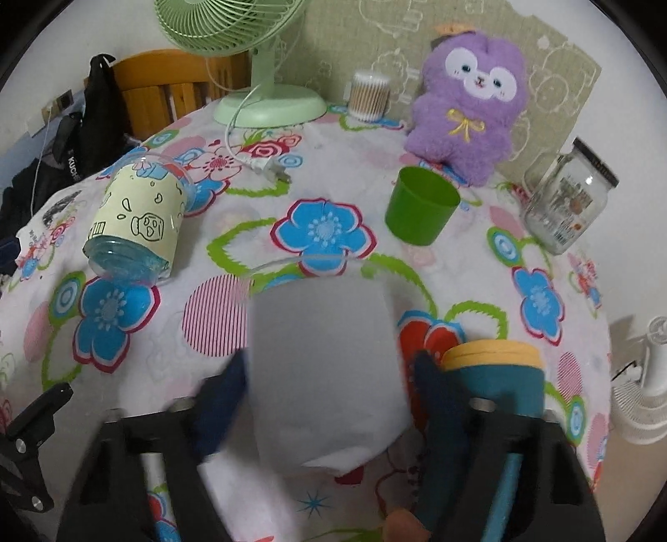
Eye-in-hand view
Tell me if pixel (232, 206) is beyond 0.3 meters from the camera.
nope
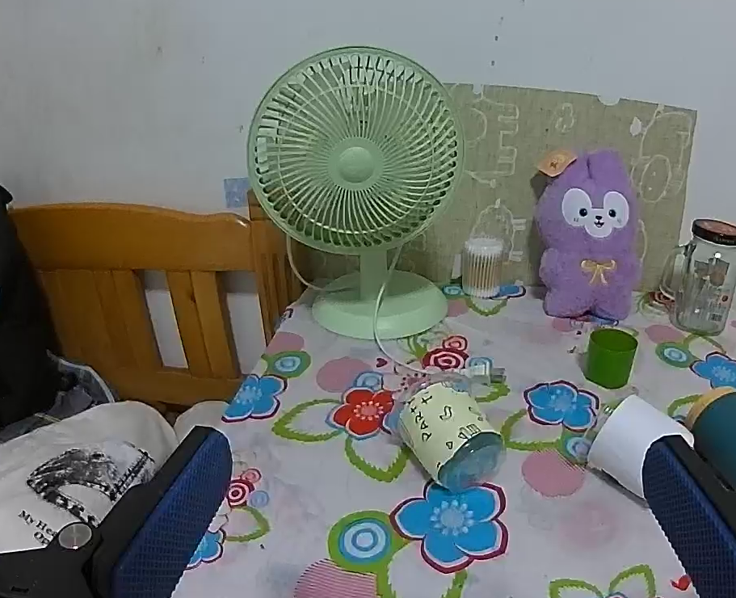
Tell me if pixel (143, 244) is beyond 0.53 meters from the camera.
yep
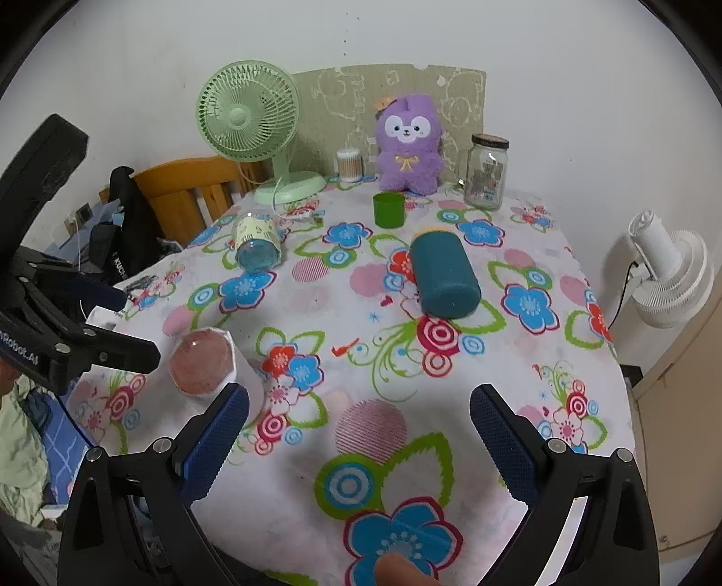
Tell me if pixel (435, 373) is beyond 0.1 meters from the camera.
yep
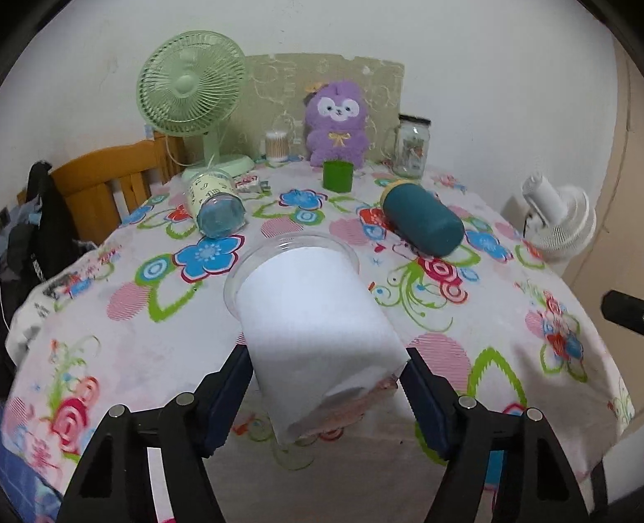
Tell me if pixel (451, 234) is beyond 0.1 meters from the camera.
yep
